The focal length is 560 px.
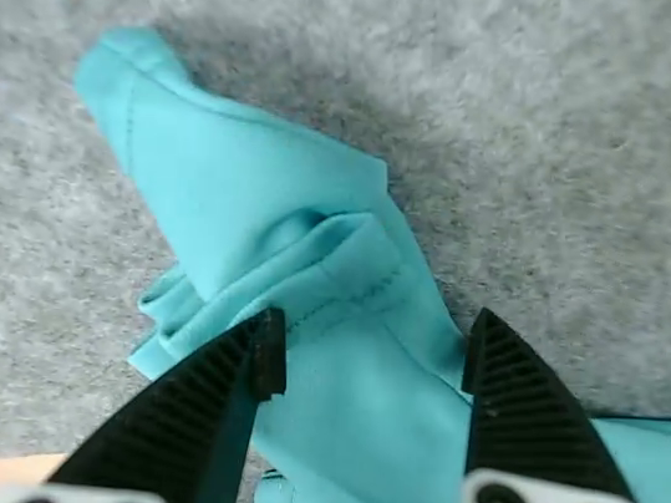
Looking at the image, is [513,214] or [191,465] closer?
[191,465]

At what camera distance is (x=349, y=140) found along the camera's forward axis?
13.0 centimetres

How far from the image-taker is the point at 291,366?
5.05 inches

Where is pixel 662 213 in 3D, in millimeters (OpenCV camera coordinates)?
(77, -9, 138)

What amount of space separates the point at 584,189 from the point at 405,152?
0.043 m

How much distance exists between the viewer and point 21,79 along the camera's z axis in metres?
0.123

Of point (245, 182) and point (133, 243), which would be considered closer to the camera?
point (245, 182)

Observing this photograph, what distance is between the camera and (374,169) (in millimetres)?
120

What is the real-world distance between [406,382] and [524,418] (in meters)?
0.044

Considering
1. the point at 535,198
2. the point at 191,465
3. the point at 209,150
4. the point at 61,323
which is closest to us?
the point at 191,465

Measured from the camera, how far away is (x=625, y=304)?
0.505 feet

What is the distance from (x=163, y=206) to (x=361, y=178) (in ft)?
0.140

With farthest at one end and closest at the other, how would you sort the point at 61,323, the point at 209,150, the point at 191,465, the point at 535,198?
the point at 61,323 → the point at 535,198 → the point at 209,150 → the point at 191,465

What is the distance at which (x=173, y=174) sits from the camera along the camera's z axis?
0.377 ft

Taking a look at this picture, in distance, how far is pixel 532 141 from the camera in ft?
0.423

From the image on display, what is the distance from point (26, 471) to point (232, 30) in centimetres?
18.5

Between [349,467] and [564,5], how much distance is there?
11.0 centimetres

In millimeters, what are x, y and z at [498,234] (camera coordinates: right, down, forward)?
(40, -4, 143)

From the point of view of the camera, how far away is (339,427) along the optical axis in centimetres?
13.4

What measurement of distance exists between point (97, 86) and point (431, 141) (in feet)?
0.240

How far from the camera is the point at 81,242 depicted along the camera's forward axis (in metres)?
0.148

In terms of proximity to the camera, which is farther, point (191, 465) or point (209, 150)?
point (209, 150)

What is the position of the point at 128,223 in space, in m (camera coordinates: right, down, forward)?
(-0.054, -0.007, 0.145)
